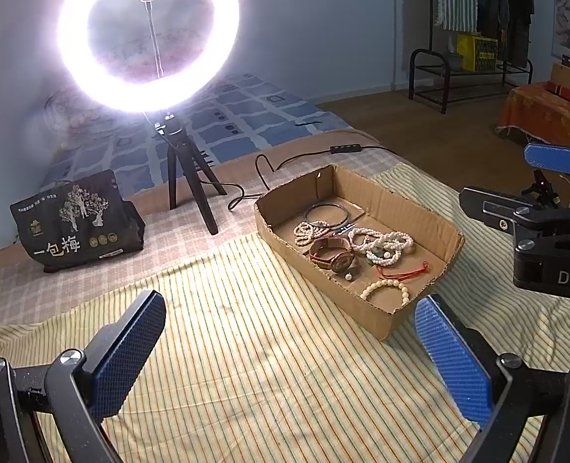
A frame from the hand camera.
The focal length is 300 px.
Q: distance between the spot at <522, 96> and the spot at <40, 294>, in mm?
1990

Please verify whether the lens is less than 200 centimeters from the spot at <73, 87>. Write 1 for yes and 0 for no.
1

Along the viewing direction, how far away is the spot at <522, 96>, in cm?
111.3

